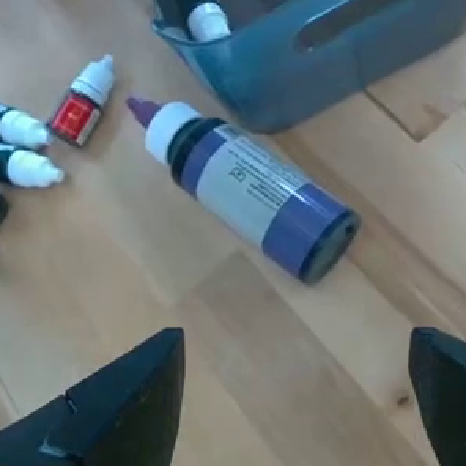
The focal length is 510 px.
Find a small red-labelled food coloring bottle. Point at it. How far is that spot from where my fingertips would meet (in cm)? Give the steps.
Where the fingertips would meet: at (311, 359), depth ≈ 10.9 cm
Small red-labelled food coloring bottle: at (71, 123), depth ≈ 25.1 cm
Forward = object depth − fingertip depth = 25.1 − 10.9 = 14.2 cm
Right of the fingertips ≈ -10.4 cm
Down from the fingertips ≈ -9.1 cm
Total distance = √(forward² + right² + down²) = √(14.2² + (-10.4)² + (-9.1)²) = 19.8 cm
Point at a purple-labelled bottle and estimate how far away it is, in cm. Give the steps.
Pixel: (254, 189)
Edge pixels: (209, 210), (259, 145)
Size in pixels = √((259 − 209)² + (210 − 145)²) = 82 px
Physical size ≈ 3.3 cm
Depth = focal length × physical size ÷ size in pixels = 510 × 3.3 ÷ 82 = 20.5 cm
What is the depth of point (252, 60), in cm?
17.8
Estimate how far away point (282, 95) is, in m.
0.207
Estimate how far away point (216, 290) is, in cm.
22.9
